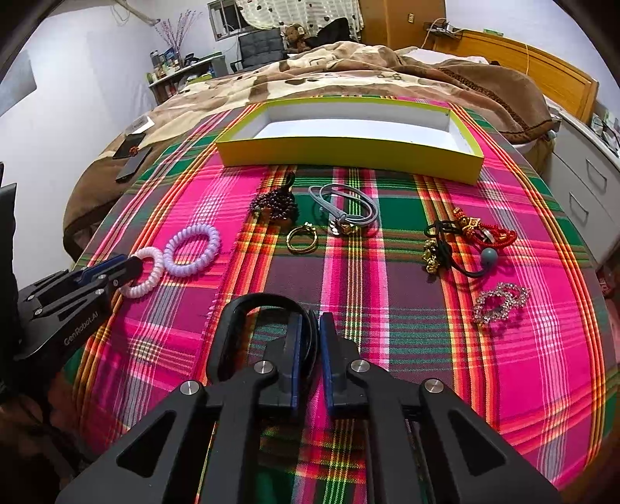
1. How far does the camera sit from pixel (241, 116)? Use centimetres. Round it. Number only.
38
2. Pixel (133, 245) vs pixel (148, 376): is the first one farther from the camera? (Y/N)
Y
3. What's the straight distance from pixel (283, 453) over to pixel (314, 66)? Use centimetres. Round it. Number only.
127
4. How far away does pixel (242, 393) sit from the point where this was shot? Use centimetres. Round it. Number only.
6
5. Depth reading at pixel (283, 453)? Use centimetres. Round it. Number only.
9
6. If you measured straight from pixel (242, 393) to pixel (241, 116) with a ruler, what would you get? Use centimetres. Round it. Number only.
46
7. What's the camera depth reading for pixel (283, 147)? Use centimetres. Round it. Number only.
22
